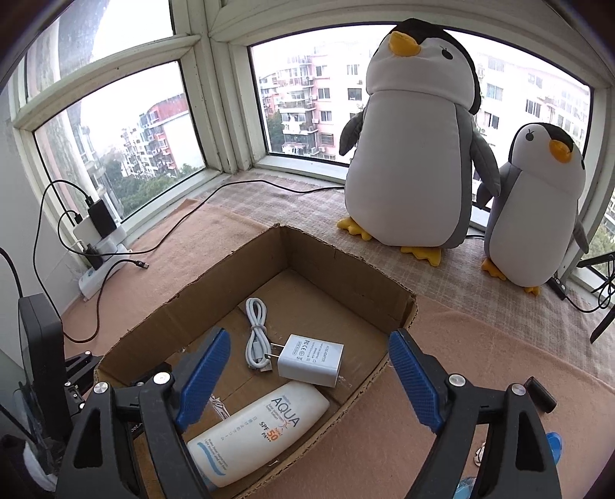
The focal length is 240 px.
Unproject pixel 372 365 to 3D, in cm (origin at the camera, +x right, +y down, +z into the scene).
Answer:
(5.7, 8.9, 19.5)

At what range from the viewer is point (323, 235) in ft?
1.102

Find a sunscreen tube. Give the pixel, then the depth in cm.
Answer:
(258, 434), 13.7 cm

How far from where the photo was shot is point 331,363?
0.174m

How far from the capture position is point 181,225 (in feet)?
1.316

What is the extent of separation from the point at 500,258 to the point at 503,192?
8.4cm

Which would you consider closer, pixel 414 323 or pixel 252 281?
pixel 414 323

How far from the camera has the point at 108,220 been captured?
0.315 m

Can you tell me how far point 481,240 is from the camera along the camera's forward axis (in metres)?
0.296

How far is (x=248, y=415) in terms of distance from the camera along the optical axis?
0.148 metres

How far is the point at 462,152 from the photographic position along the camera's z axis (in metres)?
0.195

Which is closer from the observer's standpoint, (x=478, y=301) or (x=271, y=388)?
(x=271, y=388)

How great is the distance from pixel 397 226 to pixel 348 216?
0.350 feet

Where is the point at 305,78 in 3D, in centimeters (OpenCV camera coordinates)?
(-0.7, -36.5, 35.2)

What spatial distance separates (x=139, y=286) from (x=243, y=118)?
1.358ft

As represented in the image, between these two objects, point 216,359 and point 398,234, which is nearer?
point 216,359

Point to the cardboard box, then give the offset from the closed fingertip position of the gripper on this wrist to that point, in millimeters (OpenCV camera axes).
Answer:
(348,266), offset (34, -36, 84)

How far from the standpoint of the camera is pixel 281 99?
41.4 centimetres

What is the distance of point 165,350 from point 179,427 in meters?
0.193
